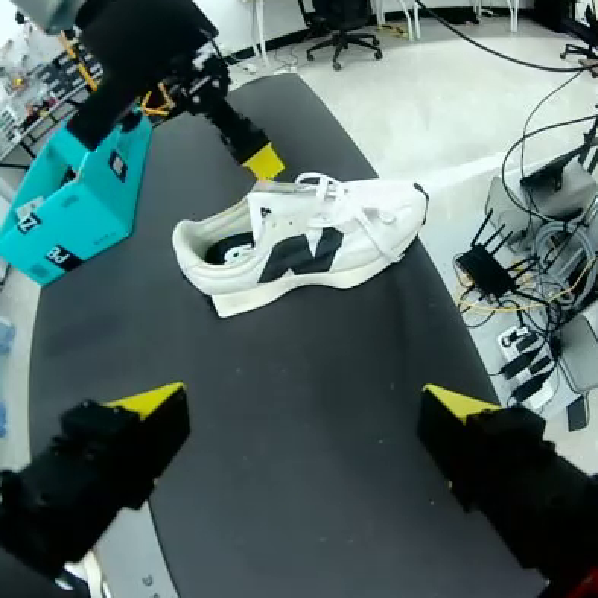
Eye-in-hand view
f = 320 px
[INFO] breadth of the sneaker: 118 mm.
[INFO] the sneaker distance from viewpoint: 320 mm.
